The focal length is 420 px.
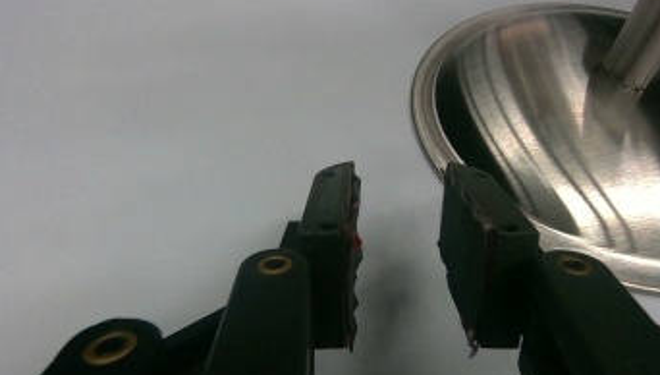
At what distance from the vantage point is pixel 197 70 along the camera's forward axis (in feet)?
0.597

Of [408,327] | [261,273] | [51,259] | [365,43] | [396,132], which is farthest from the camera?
[365,43]

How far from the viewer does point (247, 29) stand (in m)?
0.198

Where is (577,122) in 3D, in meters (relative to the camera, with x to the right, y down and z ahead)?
(0.087, -0.023, 0.141)

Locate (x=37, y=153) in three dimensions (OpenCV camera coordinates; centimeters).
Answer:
(-10.5, -1.2, 15.8)

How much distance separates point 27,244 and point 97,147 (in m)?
0.040

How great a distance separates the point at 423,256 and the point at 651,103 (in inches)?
4.06

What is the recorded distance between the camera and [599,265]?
0.064 meters

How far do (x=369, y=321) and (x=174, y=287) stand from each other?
0.184ft

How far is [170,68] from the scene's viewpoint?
0.183 meters

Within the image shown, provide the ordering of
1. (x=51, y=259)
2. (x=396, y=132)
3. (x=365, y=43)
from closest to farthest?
(x=51, y=259)
(x=396, y=132)
(x=365, y=43)

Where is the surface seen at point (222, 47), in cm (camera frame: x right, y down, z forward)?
(-4.7, -6.2, 19.0)

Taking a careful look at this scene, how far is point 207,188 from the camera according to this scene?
143 mm

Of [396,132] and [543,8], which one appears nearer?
[396,132]

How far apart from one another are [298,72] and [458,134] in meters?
0.073

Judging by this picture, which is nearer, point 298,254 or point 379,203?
point 298,254

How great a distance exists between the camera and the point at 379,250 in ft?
0.408

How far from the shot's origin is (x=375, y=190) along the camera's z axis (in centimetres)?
13.8

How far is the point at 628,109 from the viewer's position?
5.56 inches

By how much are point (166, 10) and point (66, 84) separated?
0.200 feet

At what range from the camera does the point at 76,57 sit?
192 millimetres

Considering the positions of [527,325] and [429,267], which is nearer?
[527,325]

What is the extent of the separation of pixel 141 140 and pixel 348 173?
0.101 meters
